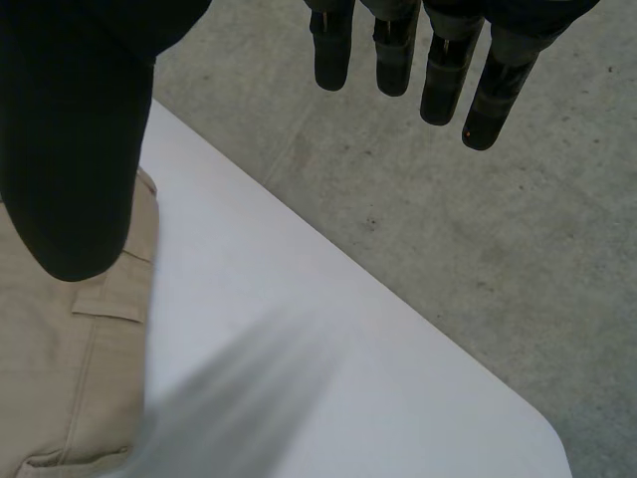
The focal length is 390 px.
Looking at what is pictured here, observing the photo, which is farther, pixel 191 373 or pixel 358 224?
pixel 358 224

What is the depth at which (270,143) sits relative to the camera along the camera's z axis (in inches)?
28.39

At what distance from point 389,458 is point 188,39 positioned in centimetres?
76.2

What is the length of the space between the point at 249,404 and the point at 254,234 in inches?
10.99

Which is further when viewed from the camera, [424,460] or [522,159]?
[522,159]

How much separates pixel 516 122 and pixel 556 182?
4.12 inches

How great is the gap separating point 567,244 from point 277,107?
0.519 metres

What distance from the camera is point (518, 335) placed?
625 mm

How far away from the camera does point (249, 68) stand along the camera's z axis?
0.706m

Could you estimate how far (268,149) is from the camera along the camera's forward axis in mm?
726

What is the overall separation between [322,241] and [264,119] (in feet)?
0.809

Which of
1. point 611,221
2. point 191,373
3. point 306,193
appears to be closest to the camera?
point 191,373

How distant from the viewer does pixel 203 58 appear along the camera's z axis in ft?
2.418

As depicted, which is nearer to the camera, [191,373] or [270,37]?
[191,373]

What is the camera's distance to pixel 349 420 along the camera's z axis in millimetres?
416

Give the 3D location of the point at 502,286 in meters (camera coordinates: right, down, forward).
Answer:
(0.297, 0.080, 0.619)

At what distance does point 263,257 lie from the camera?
57.2 cm

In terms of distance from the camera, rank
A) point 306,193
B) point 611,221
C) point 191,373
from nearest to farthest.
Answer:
point 191,373
point 611,221
point 306,193

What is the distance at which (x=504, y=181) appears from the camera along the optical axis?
1.933 ft

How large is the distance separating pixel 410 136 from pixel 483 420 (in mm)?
430

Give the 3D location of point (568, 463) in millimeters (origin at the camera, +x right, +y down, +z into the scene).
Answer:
(369, 331, 565)

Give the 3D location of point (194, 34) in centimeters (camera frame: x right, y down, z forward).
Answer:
(-22.7, -38.0, 73.4)

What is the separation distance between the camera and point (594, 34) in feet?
1.685
